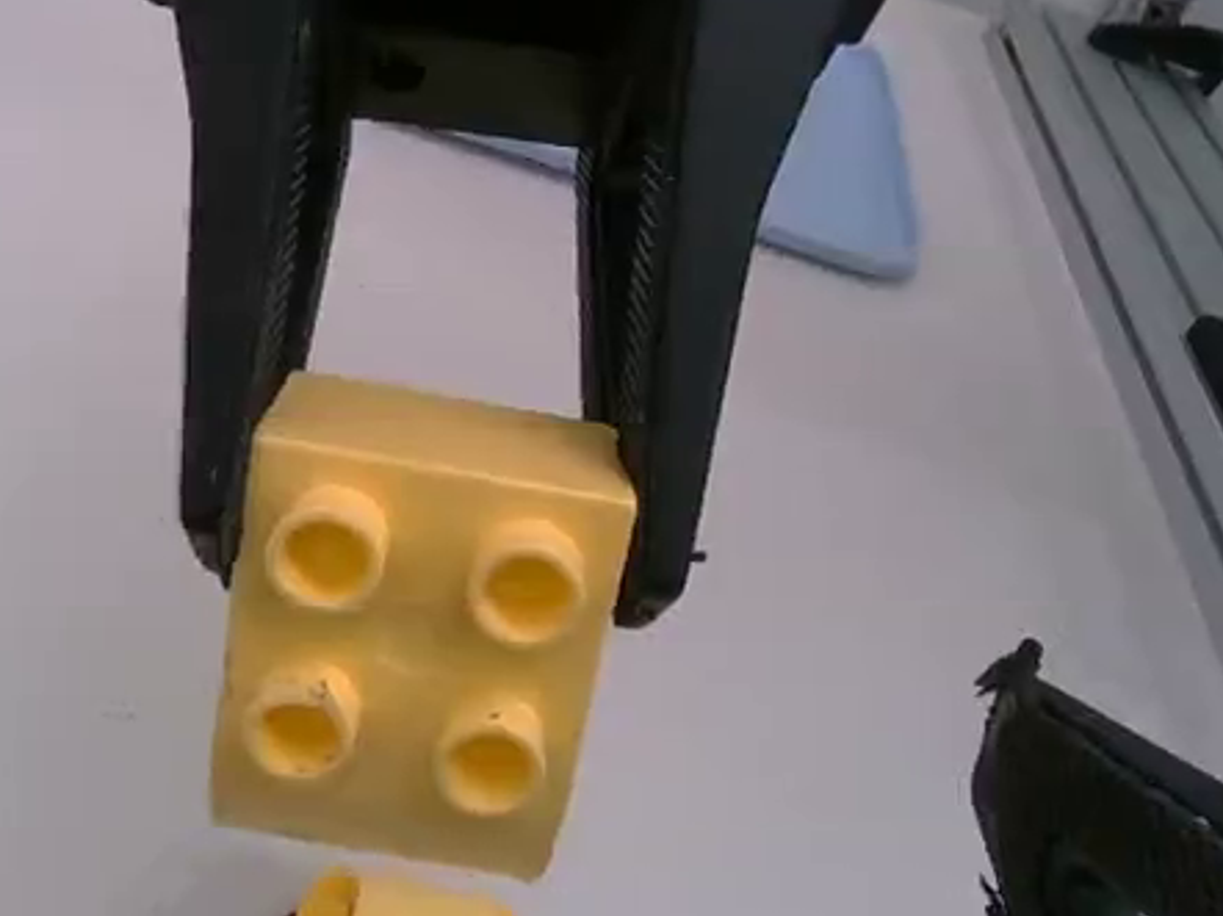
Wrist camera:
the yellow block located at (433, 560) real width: 3.1cm
